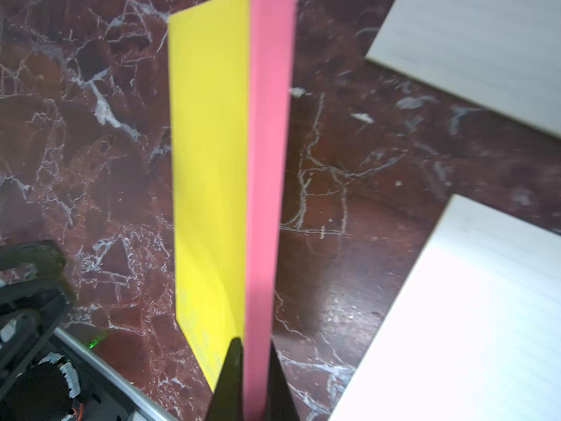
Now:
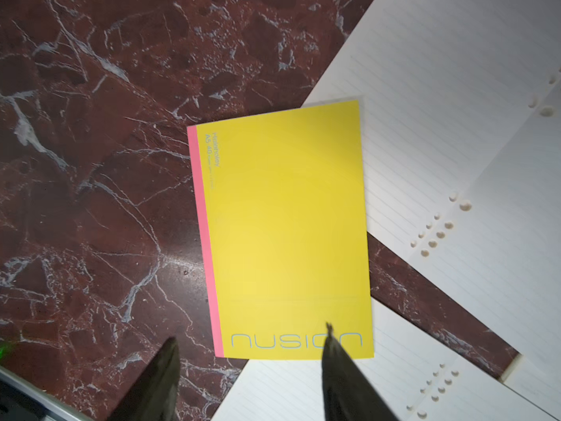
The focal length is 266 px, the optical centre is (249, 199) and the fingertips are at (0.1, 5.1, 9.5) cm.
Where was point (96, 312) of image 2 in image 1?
[175, 292]
